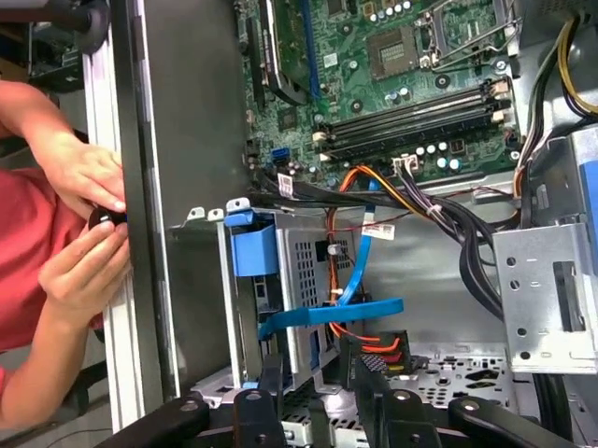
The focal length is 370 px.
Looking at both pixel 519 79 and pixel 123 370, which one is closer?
pixel 519 79

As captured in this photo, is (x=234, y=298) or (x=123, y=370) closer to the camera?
(x=234, y=298)

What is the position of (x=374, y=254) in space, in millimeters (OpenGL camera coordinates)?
(73, -25, -352)

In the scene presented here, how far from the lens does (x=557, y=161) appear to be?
0.181 metres

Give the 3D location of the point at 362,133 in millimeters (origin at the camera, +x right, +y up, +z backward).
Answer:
(59, 86, -333)

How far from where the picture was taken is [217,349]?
0.303 m

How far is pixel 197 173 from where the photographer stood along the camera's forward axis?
0.301m

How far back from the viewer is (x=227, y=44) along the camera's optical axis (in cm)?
38.1

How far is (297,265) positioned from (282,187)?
80 millimetres

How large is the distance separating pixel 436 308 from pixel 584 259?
188 mm

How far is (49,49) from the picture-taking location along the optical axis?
6.198ft

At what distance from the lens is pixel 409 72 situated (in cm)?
31.9

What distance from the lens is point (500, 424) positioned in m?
0.099

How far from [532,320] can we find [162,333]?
0.209 metres

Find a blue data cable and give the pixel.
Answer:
[332, 313]

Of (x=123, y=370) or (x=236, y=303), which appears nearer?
(x=236, y=303)

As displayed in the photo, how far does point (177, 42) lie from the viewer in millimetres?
295

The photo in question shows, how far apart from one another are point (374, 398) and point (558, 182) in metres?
0.152
